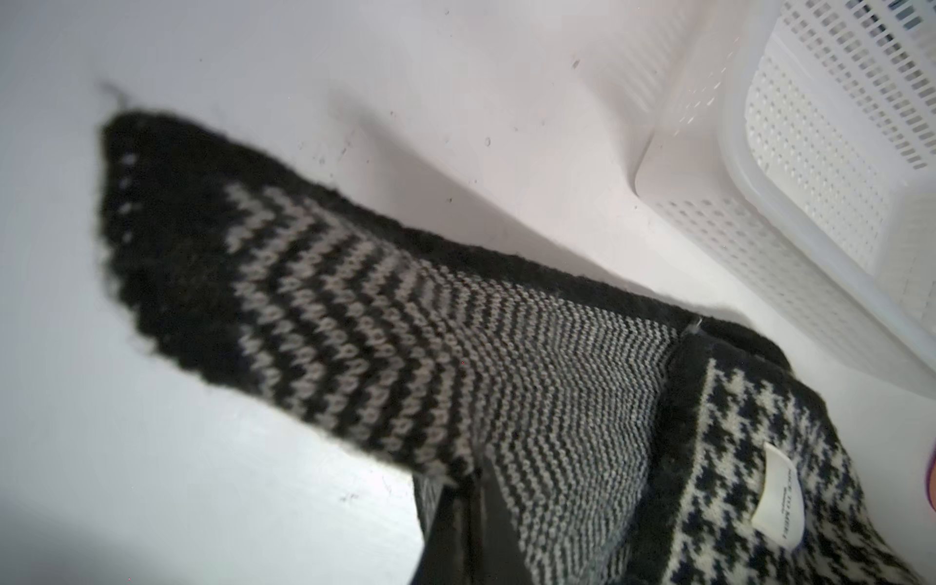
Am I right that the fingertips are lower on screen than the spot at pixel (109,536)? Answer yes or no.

No

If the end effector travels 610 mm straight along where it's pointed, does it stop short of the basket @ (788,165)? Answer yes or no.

No

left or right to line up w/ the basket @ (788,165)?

right

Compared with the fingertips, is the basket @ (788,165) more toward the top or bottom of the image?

Top

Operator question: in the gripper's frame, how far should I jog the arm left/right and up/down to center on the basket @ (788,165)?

Right by 290 mm, up by 46 mm

